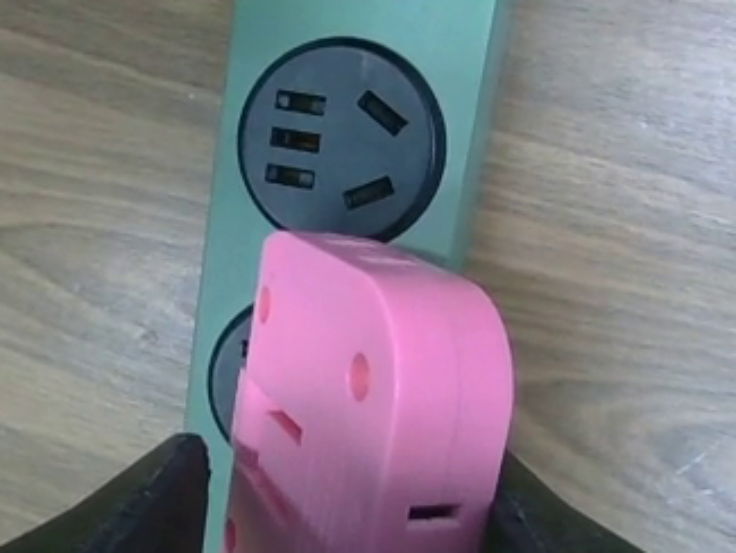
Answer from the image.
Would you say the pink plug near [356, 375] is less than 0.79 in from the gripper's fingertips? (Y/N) N
